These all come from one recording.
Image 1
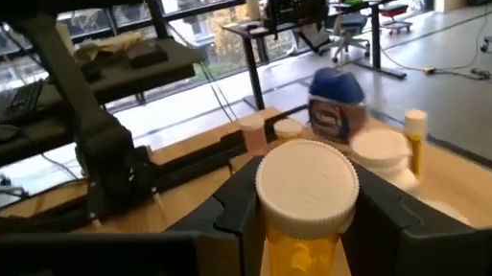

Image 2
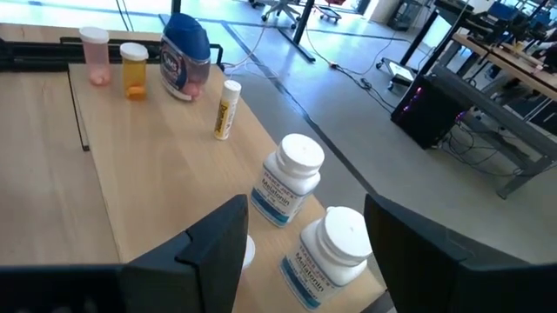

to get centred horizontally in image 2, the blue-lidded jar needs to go right.
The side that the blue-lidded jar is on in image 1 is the right.
